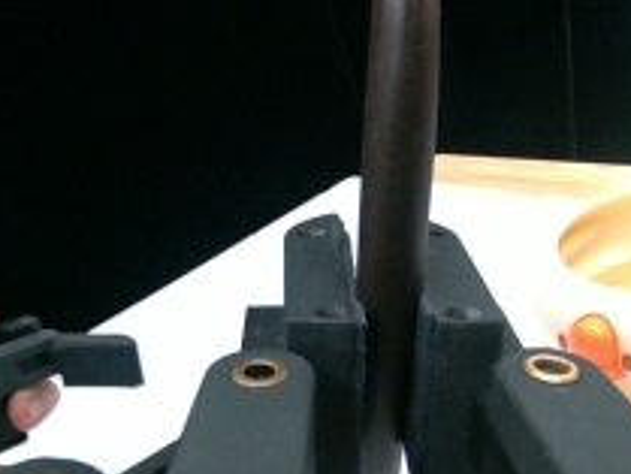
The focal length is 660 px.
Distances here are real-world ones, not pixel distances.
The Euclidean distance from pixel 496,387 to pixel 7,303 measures 47.7 inches.
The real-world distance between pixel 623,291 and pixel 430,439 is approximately 5.4 inches.
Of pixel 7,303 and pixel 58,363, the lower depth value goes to pixel 58,363.
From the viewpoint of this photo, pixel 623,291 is 7.8 inches away.
